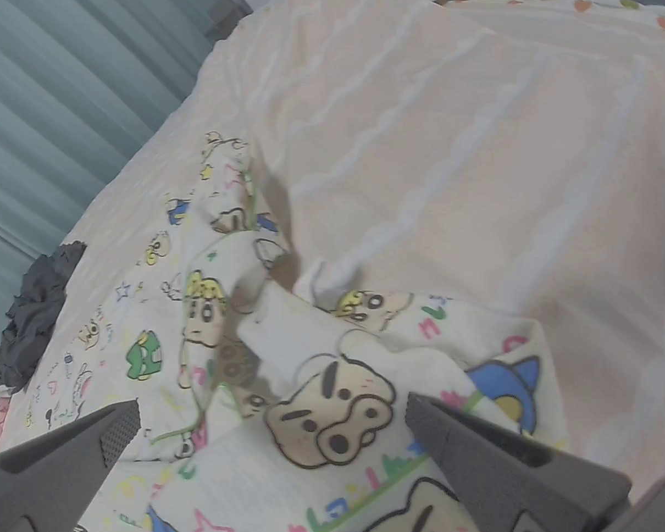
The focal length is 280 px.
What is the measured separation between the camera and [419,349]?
4.19 inches

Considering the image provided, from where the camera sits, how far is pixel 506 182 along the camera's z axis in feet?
0.49

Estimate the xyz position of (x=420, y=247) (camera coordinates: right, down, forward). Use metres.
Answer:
(0.049, -0.010, 0.159)

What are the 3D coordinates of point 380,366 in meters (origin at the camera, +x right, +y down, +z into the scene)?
(0.019, 0.038, 0.107)

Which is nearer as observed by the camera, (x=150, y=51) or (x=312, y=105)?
(x=312, y=105)

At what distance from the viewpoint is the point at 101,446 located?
0.172 feet

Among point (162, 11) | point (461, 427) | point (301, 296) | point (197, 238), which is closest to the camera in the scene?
point (461, 427)

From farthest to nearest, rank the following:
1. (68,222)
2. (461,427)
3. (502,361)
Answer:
(68,222) > (502,361) > (461,427)

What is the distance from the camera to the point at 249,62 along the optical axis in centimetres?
35.2

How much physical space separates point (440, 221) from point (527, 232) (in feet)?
0.15

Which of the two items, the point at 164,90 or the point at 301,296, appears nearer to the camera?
the point at 301,296

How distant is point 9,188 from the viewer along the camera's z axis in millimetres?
839

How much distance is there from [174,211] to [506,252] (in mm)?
319

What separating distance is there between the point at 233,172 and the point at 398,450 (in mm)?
191

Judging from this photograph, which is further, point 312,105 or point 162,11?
point 162,11

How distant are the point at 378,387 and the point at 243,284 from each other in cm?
8.1

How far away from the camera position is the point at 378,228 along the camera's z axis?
0.584 ft

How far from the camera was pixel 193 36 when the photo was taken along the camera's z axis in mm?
1120

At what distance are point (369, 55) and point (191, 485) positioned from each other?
0.38 metres

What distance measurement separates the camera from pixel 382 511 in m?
0.08

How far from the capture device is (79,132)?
97.3 centimetres

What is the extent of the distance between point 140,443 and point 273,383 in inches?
4.89

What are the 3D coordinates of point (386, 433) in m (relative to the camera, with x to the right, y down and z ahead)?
(0.022, 0.060, 0.097)
